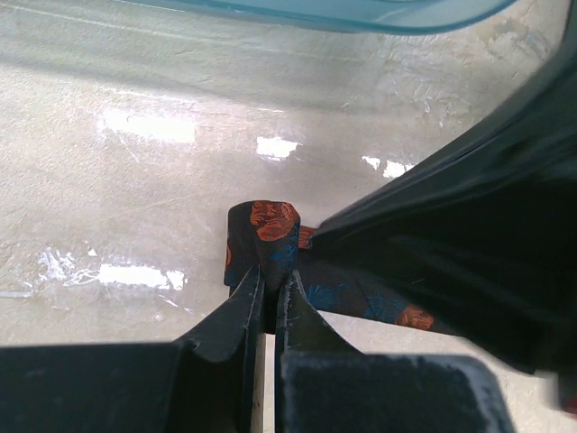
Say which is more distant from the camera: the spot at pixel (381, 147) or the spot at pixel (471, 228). spot at pixel (381, 147)
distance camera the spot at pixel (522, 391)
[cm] 24.0
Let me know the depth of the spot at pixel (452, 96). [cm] 21.1
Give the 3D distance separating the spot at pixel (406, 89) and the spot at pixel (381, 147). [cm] 3.7
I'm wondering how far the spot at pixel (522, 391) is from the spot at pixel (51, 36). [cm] 35.4
